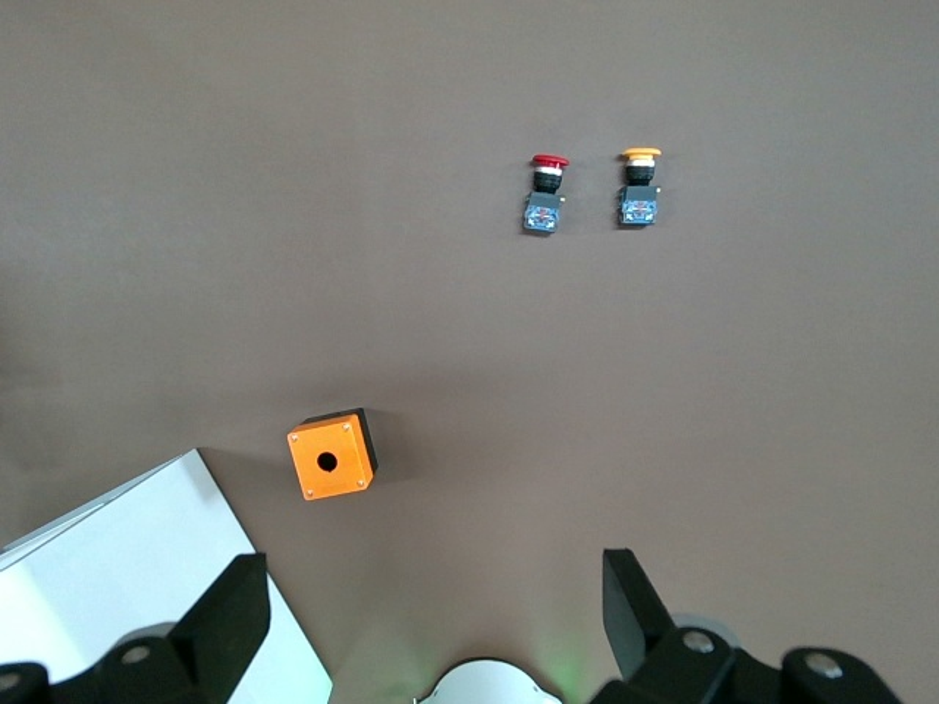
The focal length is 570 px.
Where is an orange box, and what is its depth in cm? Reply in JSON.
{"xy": [330, 446], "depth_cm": 60.7}
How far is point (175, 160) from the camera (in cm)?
62.4
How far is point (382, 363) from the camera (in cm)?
65.3
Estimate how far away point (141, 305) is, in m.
0.653
